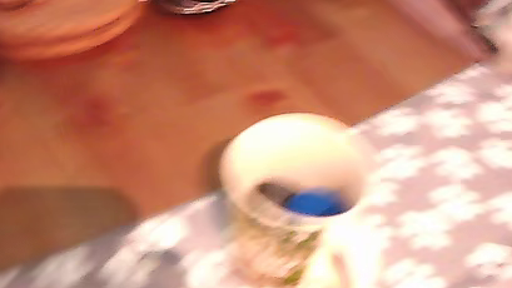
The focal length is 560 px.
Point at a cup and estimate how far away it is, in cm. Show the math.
Position in the image: (302, 152)
Opposite edges: (296, 114), (296, 283)
Size in pixels = 283 - 114 = 169 px
Physical size ≈ 10.3 cm
Depth = focal length × physical size / size in pixels = 560 × 10.3 / 169 = 34.1 cm
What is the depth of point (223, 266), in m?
0.363
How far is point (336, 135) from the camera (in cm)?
34.0
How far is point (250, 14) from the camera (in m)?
0.546
